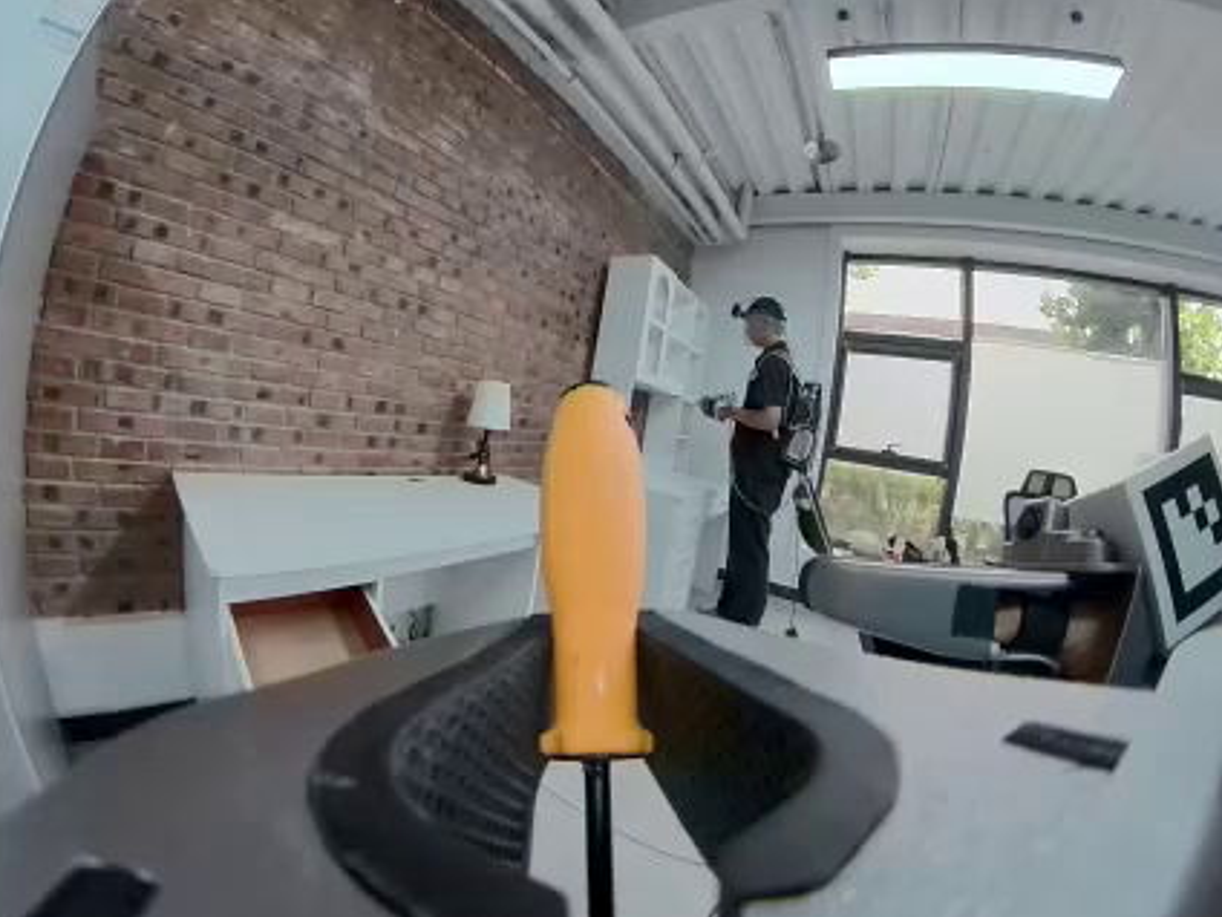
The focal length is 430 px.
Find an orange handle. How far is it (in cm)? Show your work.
Position in the image: (589, 477)
Edges: (543, 570), (641, 570)
Apparent size = 641 - 543 = 98 px
True size: about 2.3 cm
Depth = focal length * true size / apparent size = 430 * 2.3 / 98 = 10.1 cm
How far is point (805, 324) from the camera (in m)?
3.005
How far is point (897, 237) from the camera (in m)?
2.677
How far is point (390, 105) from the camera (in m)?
1.238
